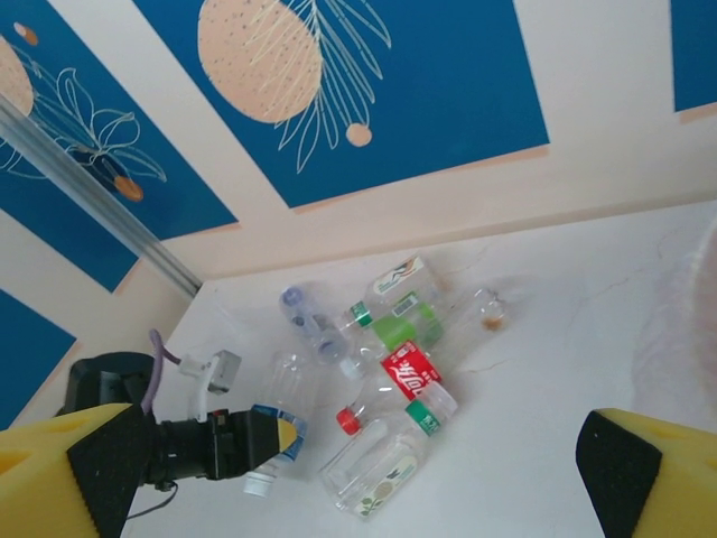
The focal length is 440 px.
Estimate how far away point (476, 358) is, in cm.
53.1
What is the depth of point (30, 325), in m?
0.756
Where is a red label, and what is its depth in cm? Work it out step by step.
Pixel: (407, 364)
Endpoints: (395, 350), (424, 387)
Size in pixels = sqrt((424 - 395)^2 + (387 - 350)^2) = 47 px
Actual size: about 5.3 cm
Depth = focal length * actual size / size in pixels = 440 * 5.3 / 47 = 49.6 cm
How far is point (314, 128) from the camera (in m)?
0.611
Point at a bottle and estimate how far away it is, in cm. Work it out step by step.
Pixel: (376, 462)
Endpoints: (335, 503), (448, 394)
Size in pixels = sqrt((448 - 335)^2 + (503 - 394)^2) = 157 px
Actual size: about 16.0 cm
Depth = focal length * actual size / size in pixels = 440 * 16.0 / 157 = 44.8 cm
